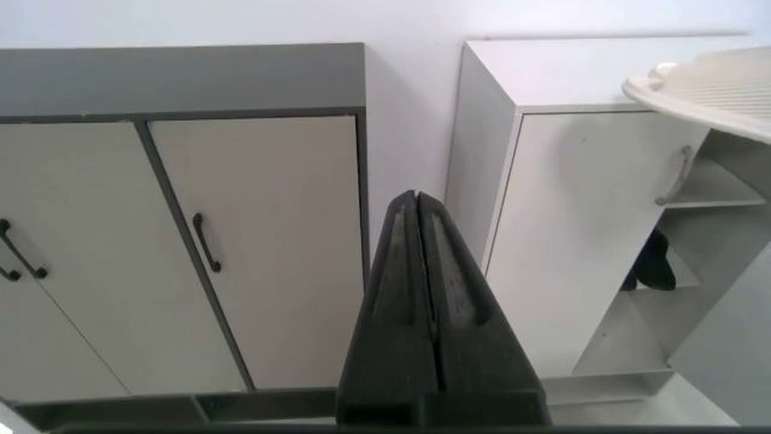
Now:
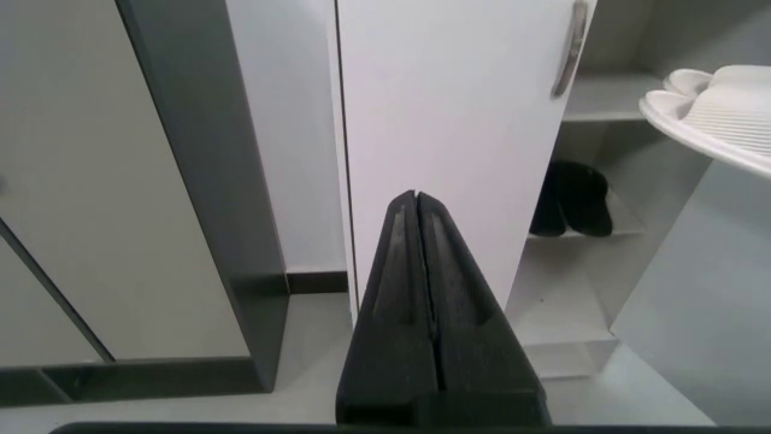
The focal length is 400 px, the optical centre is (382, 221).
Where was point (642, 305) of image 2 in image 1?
[700, 347]
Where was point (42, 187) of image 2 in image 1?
[260, 270]
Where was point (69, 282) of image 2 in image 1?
[248, 334]
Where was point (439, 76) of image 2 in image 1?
[581, 199]
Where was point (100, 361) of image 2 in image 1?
[245, 390]
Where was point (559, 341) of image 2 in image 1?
[624, 372]
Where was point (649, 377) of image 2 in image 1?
[694, 400]
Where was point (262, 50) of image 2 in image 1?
[391, 136]
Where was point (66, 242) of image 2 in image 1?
[259, 307]
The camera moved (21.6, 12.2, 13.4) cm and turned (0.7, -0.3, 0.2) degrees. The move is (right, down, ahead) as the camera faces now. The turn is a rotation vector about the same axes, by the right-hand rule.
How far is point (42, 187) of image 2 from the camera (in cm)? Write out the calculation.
Match in image 1: (260, 270)
Lens distortion: small
With the camera's turn undone = (260, 270) rotated by (-0.7, 0.3, -0.2) degrees = (262, 275)
Shift in x = 262 - 42 = 220 px
Pixels from centre = 262 - 382 = -120 px
Depth = (focal length × move right - pixels from centre × move ahead) / shift = (400 × 21.6 - (-120) × 13.4) / 220 = (8640 - (-1608)) / 220 = 10248 / 220 = 46.6 cm
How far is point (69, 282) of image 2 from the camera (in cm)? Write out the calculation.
Match in image 1: (248, 334)
Lens distortion: small
With the camera's turn undone = (248, 334) rotated by (-0.7, 0.3, -0.2) degrees = (250, 340)
Shift in x = 250 - 69 = 181 px
Pixels from centre = 250 - 382 = -132 px
Depth = (focal length × move right - pixels from centre × move ahead) / shift = (400 × 21.6 - (-132) × 13.4) / 181 = (8640 - (-1768.8)) / 181 = 10408.8 / 181 = 57.5 cm
